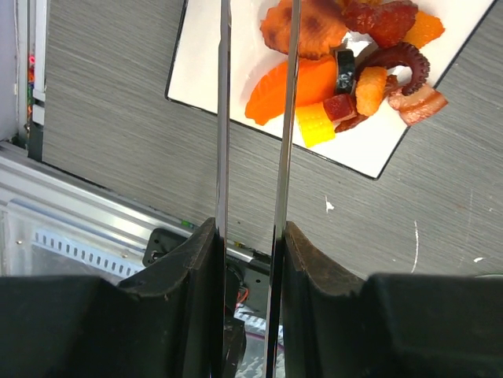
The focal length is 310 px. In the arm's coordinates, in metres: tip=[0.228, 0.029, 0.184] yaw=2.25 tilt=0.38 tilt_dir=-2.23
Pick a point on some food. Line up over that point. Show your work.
Food: at (346, 55)
Where the gripper would land: (264, 127)
Offset right in the picture ≈ 0.059 m
Offset up in the picture ≈ 0.065 m
Picture right, in the arm's axes = (cos(yaw), sin(yaw)) = (cos(2.25), sin(2.25)) = (-0.628, 0.778)
Picture up, in the arm's axes = (-sin(yaw), cos(yaw)) = (-0.778, -0.628)
Move = offset right * picture right + offset up * picture up = 0.059 * (-0.628, 0.778) + 0.065 * (-0.778, -0.628) = (-0.088, 0.005) m
Goal = tip + move = (0.228, 0.029) + (-0.088, 0.005) = (0.140, 0.034) m
Distance to move = sqrt((-0.088)^2 + 0.005^2) = 0.088 m
Lined up before moving (within 0.02 m)? 0.088 >= 0.02, so no
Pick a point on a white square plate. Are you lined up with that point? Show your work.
White square plate: at (213, 64)
Where the gripper would land: (264, 127)
Offset right in the picture ≈ -0.046 m
Offset up in the picture ≈ 0.053 m
Picture right, in the arm's axes = (cos(yaw), sin(yaw)) = (cos(2.25), sin(2.25)) = (-0.628, 0.778)
Picture up, in the arm's axes = (-sin(yaw), cos(yaw)) = (-0.778, -0.628)
Move = offset right * picture right + offset up * picture up = -0.046 * (-0.628, 0.778) + 0.053 * (-0.778, -0.628) = (-0.012, -0.069) m
Goal = tip + move = (0.228, 0.029) + (-0.012, -0.069) = (0.216, -0.040) m
Distance to move = sqrt((-0.012)^2 + (-0.069)^2) = 0.070 m
Lined up (within 0.02 m)? 0.070 >= 0.02, so no
